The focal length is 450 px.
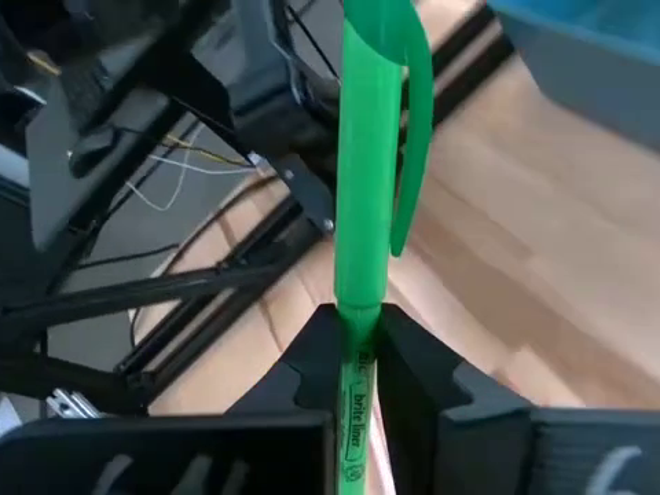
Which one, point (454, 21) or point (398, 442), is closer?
point (398, 442)

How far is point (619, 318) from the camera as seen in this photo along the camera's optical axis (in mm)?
303

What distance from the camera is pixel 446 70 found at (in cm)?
48.4

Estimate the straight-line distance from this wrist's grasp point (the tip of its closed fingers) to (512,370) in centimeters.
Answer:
25.9

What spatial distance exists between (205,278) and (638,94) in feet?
1.268

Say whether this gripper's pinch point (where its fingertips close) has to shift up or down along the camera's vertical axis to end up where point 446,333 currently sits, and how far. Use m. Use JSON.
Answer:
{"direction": "down", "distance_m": 0.051}

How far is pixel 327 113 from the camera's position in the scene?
0.389 metres

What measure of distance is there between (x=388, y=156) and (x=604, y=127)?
36.3 cm

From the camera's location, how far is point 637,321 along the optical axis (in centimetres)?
29.7

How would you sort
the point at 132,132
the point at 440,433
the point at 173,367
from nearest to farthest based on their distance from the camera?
1. the point at 440,433
2. the point at 173,367
3. the point at 132,132

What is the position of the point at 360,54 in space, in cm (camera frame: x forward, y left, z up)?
(7.6, -0.5, 3.3)

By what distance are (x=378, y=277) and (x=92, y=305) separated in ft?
1.287

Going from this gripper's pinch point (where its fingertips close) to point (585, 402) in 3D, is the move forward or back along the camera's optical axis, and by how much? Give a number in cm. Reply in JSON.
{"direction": "forward", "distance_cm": 18.3}

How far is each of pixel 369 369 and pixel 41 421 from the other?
0.246ft

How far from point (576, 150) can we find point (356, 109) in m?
0.360

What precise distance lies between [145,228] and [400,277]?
234.7cm

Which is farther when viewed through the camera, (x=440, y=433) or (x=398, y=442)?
(x=398, y=442)

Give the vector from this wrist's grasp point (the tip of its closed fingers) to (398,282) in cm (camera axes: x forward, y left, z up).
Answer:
(30.2, -5.4, -1.3)

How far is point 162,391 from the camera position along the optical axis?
51.7 centimetres

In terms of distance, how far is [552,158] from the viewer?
0.382m

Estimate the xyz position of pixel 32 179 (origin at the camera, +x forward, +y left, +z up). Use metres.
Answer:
(0.944, 0.647, 0.148)

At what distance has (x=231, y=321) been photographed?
500 mm

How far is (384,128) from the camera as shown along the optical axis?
0.081 metres

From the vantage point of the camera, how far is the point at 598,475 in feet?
0.119

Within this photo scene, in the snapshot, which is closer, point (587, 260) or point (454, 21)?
point (587, 260)

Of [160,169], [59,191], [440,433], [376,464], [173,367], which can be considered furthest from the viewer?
[160,169]

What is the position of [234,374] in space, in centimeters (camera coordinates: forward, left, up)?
(46.9, 10.1, -13.5)
